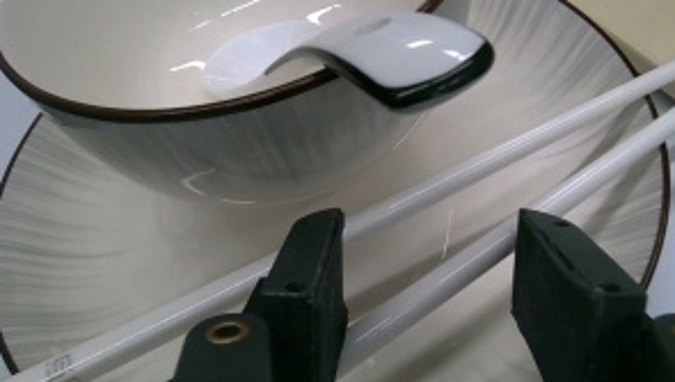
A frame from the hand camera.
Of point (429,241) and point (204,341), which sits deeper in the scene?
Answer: point (429,241)
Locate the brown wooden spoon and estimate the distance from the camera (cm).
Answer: not found
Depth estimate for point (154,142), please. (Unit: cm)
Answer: 9.7
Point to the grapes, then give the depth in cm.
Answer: not visible
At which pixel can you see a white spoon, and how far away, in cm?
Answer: (374,51), 7.0 cm
